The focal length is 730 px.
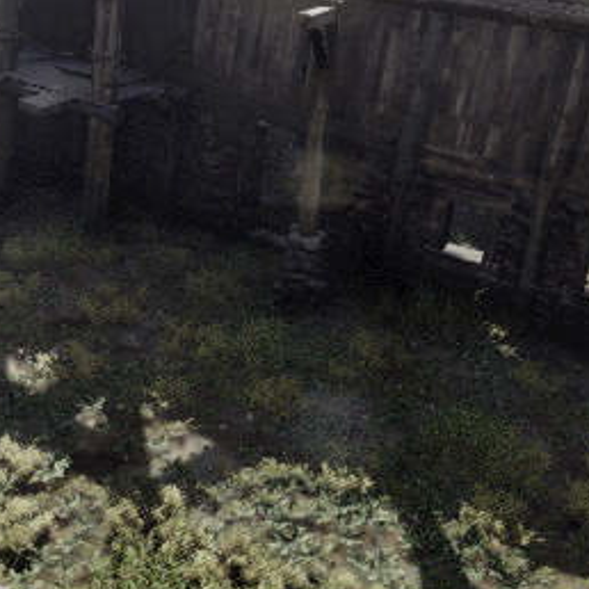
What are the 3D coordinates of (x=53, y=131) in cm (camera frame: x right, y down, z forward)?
(-524, -357, 1620)

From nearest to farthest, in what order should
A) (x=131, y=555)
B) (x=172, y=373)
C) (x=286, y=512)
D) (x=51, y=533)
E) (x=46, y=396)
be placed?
(x=131, y=555), (x=51, y=533), (x=286, y=512), (x=46, y=396), (x=172, y=373)

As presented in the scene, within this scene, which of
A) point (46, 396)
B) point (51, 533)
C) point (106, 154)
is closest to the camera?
point (51, 533)

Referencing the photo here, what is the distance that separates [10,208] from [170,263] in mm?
3882

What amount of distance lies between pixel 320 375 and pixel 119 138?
785cm

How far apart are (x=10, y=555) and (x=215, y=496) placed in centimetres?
212

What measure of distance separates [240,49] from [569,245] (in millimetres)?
6842

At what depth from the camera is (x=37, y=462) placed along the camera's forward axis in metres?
8.22

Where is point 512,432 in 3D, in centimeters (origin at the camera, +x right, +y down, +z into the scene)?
(284, 179, 938)

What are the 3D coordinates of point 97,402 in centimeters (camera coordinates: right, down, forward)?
(-247, 136, 934)

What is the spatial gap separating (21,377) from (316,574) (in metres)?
4.84

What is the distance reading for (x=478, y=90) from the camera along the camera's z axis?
11644 millimetres

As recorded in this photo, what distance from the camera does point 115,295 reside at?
11.9 meters

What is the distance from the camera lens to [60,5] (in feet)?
49.6

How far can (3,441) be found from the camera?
27.5 feet

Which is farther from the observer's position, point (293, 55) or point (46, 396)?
point (293, 55)

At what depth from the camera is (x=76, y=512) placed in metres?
7.71

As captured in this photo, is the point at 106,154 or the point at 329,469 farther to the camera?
the point at 106,154

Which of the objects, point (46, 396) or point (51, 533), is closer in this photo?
point (51, 533)

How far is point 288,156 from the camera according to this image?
2020 cm

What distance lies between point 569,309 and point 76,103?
9.10 metres

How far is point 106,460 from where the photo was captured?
8.47 metres

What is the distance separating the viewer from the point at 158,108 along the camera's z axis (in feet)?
48.5
